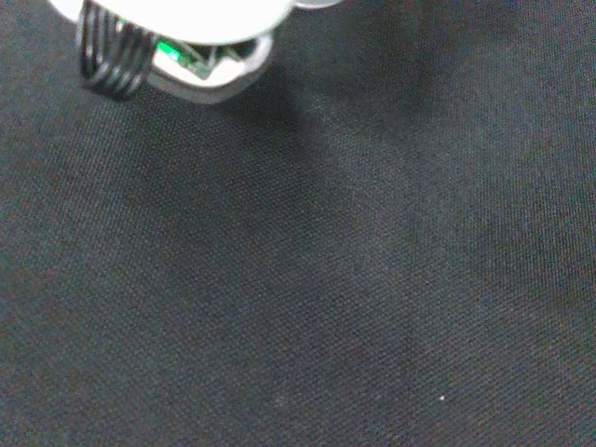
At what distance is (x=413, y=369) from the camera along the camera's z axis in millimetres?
103

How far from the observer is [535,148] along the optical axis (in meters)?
0.129

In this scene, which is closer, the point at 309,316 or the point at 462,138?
the point at 309,316

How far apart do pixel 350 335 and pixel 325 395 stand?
12 mm

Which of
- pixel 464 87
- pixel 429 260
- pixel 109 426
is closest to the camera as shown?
pixel 109 426

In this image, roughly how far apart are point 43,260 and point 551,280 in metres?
0.096

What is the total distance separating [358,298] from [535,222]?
4.4 cm

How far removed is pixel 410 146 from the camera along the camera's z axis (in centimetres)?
12.3

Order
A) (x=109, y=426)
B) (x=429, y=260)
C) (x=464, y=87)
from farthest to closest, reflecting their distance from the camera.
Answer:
(x=464, y=87) > (x=429, y=260) > (x=109, y=426)

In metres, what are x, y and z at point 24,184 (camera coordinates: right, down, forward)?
(-0.050, -0.007, 0.105)

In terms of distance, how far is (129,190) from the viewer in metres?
0.107

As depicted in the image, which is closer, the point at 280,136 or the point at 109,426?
the point at 109,426

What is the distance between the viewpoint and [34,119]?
110 millimetres

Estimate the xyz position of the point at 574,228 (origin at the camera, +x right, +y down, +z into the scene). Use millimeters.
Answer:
(58, 1, 121)

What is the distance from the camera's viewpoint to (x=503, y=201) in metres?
0.121

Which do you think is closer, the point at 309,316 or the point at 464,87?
the point at 309,316

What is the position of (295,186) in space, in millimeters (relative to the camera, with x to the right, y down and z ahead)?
(-1, -8, 114)

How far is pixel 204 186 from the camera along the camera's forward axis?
111 mm

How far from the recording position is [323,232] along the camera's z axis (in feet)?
0.364

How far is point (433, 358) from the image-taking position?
0.342 ft

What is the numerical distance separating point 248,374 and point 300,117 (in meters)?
0.055

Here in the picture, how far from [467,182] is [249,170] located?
46 millimetres
